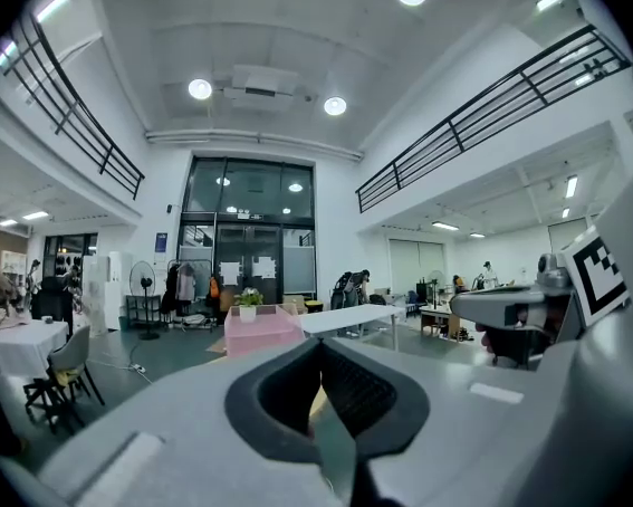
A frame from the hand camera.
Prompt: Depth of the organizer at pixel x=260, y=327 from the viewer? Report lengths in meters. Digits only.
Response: 0.64

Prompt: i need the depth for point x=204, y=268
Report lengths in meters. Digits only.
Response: 3.36

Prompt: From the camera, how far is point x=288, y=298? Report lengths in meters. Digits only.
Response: 3.80

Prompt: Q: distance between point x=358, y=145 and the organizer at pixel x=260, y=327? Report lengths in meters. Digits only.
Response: 5.48

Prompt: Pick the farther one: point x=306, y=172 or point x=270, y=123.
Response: point x=306, y=172

